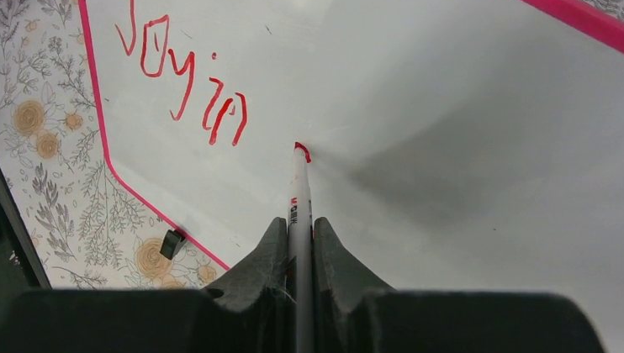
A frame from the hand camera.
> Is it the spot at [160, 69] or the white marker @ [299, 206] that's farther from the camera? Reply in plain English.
I'd go with the spot at [160, 69].
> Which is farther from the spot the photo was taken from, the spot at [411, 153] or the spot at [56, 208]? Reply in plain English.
That's the spot at [56, 208].
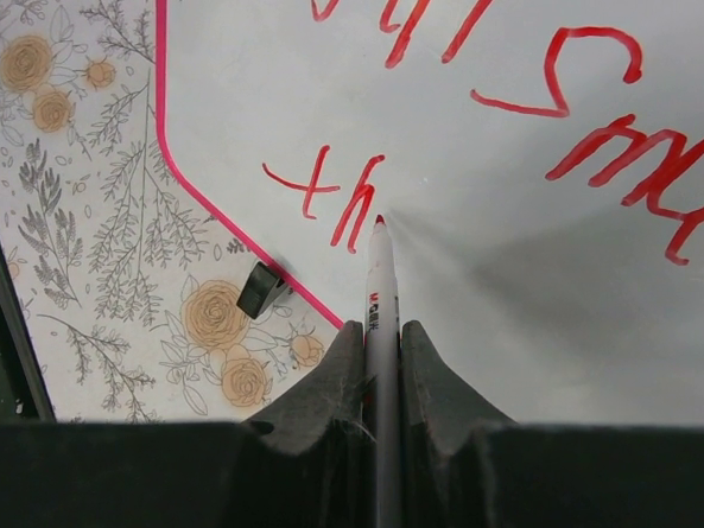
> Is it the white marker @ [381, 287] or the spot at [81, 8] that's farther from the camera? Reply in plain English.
I'd go with the spot at [81, 8].
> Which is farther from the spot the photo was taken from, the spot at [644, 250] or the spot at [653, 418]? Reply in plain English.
That's the spot at [653, 418].
